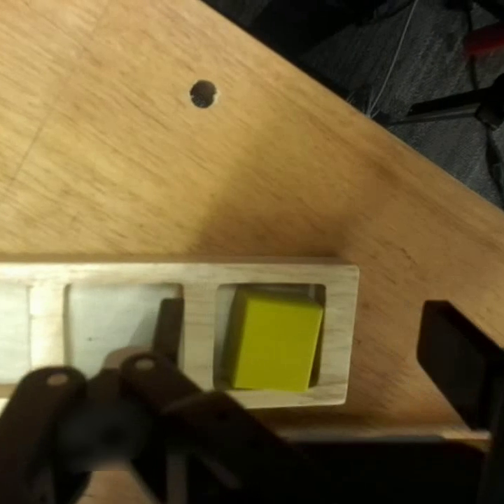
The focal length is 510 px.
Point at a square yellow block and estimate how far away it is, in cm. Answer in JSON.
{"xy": [274, 319], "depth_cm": 17.4}
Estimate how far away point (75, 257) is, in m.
0.175
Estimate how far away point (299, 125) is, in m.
0.183
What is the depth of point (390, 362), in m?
0.205
